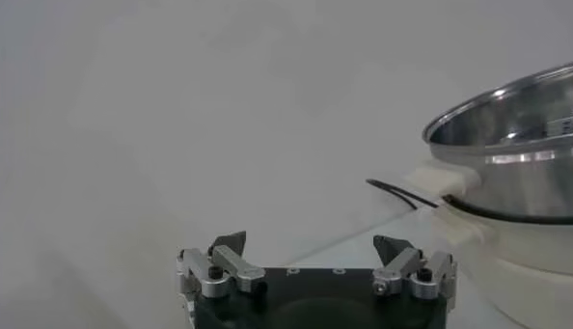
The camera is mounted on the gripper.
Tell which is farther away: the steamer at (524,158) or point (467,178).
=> point (467,178)
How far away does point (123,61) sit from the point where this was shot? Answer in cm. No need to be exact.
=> 57 centimeters
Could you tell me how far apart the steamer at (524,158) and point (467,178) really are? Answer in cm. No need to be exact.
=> 5 centimeters
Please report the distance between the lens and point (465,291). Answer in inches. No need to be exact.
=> 17 inches
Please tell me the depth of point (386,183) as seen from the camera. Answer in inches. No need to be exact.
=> 26 inches
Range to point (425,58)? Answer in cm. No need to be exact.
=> 63 centimeters
